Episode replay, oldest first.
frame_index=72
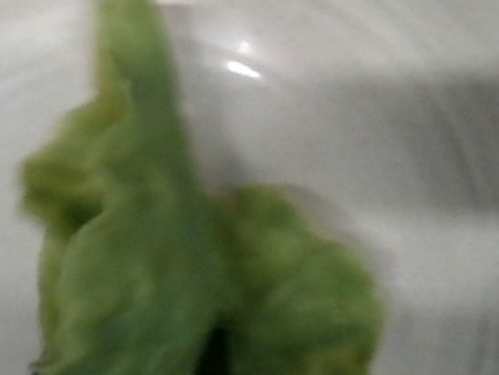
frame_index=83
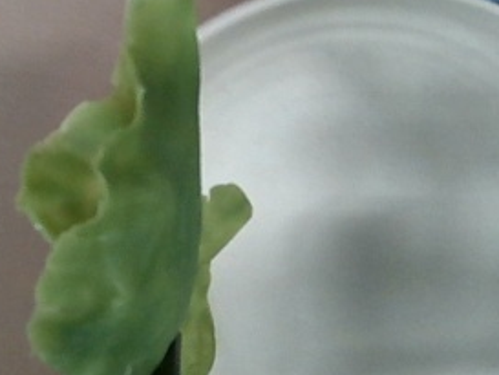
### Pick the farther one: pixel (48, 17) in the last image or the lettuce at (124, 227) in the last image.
Pixel (48, 17) in the last image.

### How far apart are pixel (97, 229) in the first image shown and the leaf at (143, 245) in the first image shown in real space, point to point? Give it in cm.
0.8 centimeters.

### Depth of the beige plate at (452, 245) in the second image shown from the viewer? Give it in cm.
25.7 centimeters.

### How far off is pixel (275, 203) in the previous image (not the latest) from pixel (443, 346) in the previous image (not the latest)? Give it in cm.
5.1 centimeters.

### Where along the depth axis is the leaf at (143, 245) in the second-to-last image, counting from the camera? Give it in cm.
12.4 centimeters.

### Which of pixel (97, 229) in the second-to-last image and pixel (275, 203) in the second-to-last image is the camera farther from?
Pixel (275, 203) in the second-to-last image.

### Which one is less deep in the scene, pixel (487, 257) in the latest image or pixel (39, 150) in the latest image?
Pixel (39, 150) in the latest image.

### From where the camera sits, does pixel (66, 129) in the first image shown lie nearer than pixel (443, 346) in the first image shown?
Yep.

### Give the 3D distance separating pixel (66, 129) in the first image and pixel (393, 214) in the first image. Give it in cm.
7.2 centimeters.

